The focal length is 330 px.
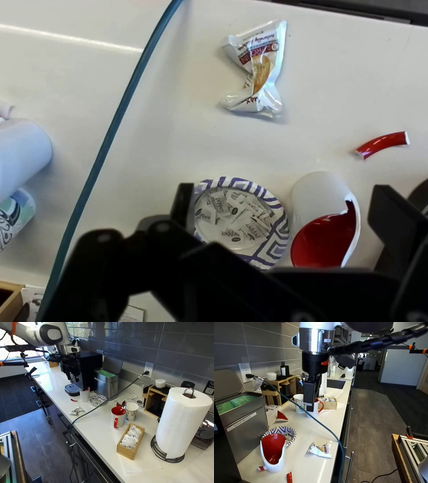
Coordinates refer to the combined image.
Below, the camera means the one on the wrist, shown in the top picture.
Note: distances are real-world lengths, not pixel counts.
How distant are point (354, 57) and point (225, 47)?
0.445 feet

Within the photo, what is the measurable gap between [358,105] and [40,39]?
0.37 meters

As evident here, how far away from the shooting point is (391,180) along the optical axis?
0.39m

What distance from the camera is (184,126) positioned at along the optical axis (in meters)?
0.40

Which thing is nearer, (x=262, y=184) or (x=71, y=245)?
(x=262, y=184)

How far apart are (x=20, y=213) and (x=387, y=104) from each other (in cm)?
47.7

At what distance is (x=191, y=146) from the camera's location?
1.339ft

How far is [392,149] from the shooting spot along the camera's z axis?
1.228 feet

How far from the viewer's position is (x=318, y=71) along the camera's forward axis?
1.155ft

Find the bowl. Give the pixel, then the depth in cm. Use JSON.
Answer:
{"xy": [277, 232], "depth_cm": 40.4}

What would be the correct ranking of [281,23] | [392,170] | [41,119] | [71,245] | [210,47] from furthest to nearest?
1. [71,245]
2. [41,119]
3. [392,170]
4. [210,47]
5. [281,23]

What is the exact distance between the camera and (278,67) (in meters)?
0.35

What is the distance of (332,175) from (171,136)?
202mm

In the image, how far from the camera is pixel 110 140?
0.34 metres

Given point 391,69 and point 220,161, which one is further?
point 220,161

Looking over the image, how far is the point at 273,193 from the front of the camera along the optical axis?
1.373 ft

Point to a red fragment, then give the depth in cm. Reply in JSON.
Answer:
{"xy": [382, 143], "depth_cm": 36.4}

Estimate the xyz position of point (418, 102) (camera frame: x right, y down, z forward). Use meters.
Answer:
(0.221, -0.063, 0.350)

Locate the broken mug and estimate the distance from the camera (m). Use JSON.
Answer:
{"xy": [315, 192], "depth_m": 0.352}

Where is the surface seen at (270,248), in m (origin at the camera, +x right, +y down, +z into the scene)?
(0.073, 0.112, 0.419)

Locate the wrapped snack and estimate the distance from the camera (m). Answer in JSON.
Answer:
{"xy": [259, 71], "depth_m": 0.344}
